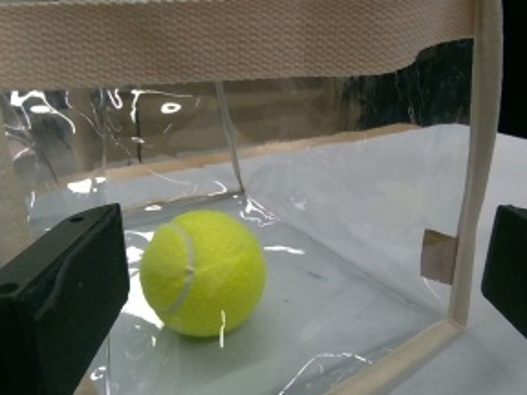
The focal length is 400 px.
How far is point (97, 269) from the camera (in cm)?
8.5
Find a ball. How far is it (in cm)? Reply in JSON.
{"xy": [202, 271], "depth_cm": 20.0}
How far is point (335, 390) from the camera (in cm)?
18.3
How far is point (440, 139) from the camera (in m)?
0.207
